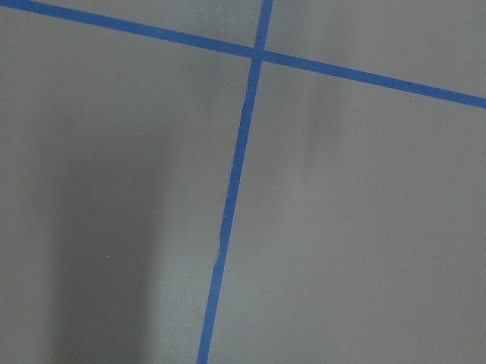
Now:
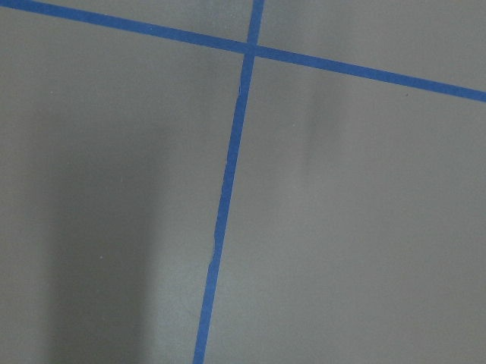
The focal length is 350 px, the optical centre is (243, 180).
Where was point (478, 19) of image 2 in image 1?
[482, 27]
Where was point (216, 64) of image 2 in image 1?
[224, 68]
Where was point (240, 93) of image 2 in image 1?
[247, 97]
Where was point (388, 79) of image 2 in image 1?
[392, 85]
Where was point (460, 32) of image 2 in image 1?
[464, 40]
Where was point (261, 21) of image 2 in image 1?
[269, 27]
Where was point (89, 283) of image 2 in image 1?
[96, 282]
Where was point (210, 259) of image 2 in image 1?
[215, 260]
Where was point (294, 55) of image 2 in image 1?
[300, 61]
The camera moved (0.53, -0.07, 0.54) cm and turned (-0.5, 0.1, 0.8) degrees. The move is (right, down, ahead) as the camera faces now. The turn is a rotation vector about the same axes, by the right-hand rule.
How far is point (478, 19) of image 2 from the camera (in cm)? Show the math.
Match in image 1: (482, 27)
Lens distortion: small
Without the rotation = (482, 27) rotated by (0.5, -0.1, -0.8) degrees = (480, 20)
Shift in x = 480 - 478 = 2 px, too small to triangulate
Estimated depth ≈ 35.6 cm
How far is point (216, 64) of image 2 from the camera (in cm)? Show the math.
Match in image 1: (224, 68)
Lens distortion: small
Without the rotation = (224, 68) rotated by (0.5, -0.1, -0.8) degrees = (222, 65)
Shift in x = 222 - 216 = 6 px, too small to triangulate
Estimated depth ≈ 33.0 cm
